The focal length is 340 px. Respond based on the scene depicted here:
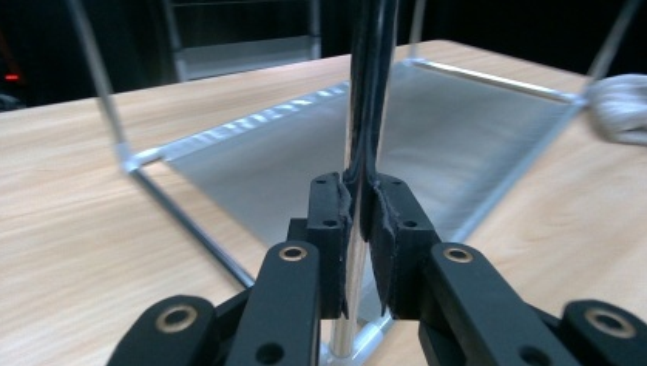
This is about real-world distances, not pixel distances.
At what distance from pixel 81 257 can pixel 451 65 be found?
588mm

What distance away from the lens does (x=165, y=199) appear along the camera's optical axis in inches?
10.66

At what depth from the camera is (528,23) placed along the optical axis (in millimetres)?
1190

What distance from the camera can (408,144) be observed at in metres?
0.351

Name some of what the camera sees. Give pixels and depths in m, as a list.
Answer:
- table (73, 189): 0.281 m
- thin upright post (371, 90): 0.084 m

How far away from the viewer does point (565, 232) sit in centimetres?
24.6

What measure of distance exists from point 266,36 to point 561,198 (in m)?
1.874

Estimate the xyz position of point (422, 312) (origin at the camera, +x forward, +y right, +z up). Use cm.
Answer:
(7.6, 2.3, -3.0)

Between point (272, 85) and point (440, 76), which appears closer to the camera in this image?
point (272, 85)

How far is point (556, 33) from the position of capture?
1099 mm

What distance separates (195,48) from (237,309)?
184.1 cm

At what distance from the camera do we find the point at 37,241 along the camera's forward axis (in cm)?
23.2

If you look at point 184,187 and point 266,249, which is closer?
point 266,249

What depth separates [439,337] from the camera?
67mm

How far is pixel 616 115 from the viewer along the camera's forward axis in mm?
376

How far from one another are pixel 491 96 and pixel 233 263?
42.1cm

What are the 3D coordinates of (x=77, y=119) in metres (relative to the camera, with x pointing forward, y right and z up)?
(0.391, -0.289, 0.075)

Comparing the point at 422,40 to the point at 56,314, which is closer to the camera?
the point at 56,314
